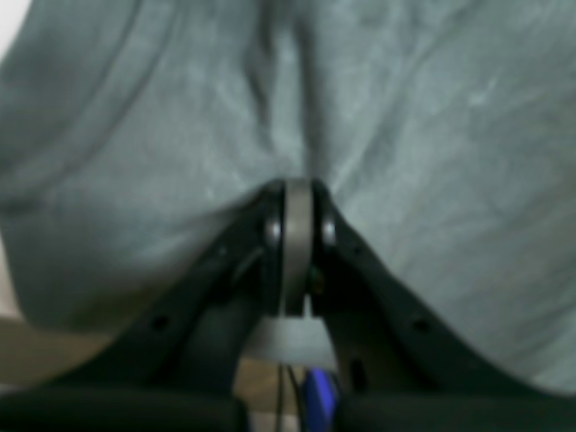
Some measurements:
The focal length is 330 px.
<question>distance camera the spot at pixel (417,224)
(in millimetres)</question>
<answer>128 millimeters</answer>
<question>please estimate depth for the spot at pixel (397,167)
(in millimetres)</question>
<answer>118 millimeters</answer>
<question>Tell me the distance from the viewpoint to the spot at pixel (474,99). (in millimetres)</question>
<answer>117 millimeters</answer>
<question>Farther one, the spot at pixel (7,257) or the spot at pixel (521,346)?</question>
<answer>The spot at pixel (521,346)</answer>
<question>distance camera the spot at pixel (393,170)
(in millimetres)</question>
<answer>118 millimeters</answer>
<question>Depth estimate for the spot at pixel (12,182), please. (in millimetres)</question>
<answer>96 millimeters</answer>
